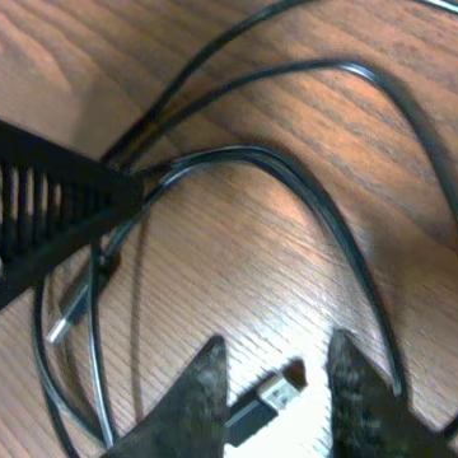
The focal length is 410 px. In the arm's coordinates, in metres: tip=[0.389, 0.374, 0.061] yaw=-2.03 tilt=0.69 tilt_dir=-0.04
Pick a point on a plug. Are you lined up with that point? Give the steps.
Plug: at (272, 392)
Where the gripper would land if lowered vertically: (323, 350)
Error right in the picture ≈ -0.019 m
Error up in the picture ≈ -0.016 m
Picture right, in the arm's axes = (cos(yaw), sin(yaw)) = (cos(-2.03), sin(-2.03)) = (-0.443, -0.896)
Picture up, in the arm's axes = (-sin(yaw), cos(yaw)) = (0.896, -0.443)
Move = error right × picture right + error up × picture up = -0.019 × (-0.443, -0.896) + (-0.016) × (0.896, -0.443) = (-0.006, 0.024) m
Target = tip + move = (0.389, 0.374) + (-0.006, 0.024) = (0.383, 0.398) m
Length of the move = √((-0.006)² + 0.024²) = 0.025 m
Lined up (within 0.02 m)? 0.025 ≥ 0.02, so no
